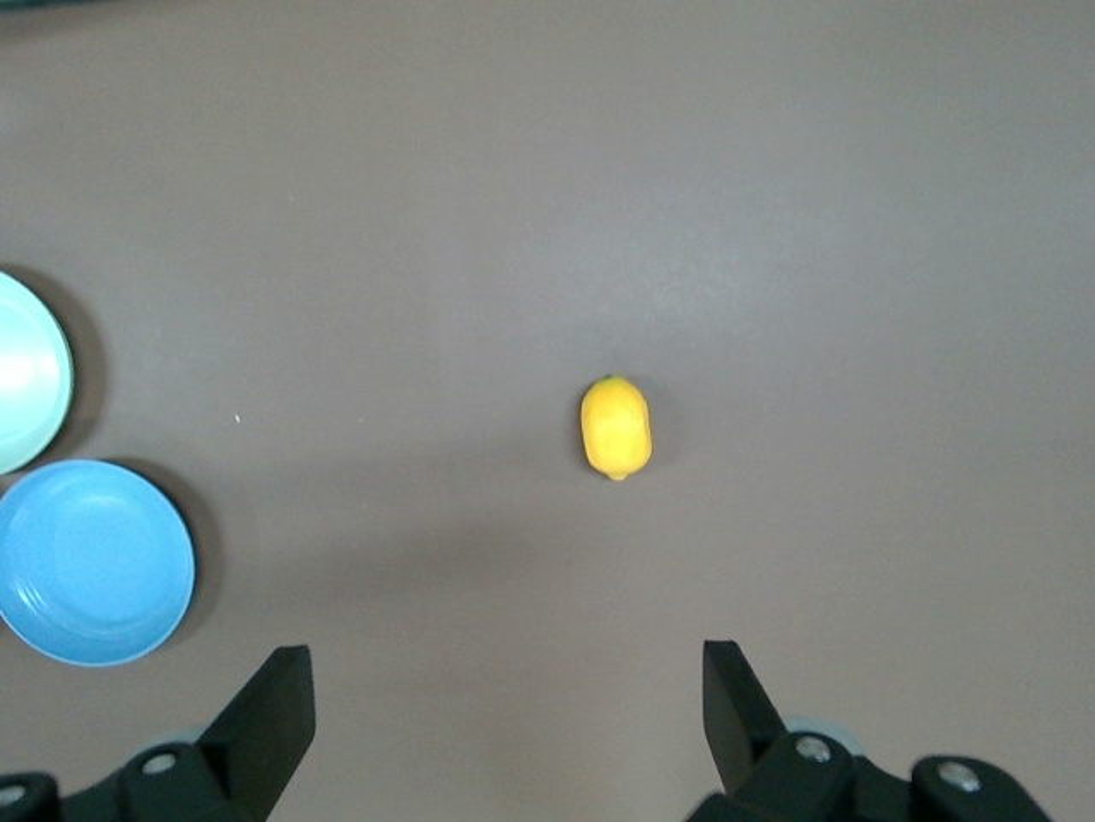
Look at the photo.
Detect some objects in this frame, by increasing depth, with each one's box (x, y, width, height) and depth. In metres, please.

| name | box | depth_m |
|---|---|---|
| yellow lemon | [580, 375, 72, 106] | 0.562 |
| blue plate | [0, 272, 74, 201] | 0.613 |
| blue plate | [0, 461, 195, 205] | 0.632 |

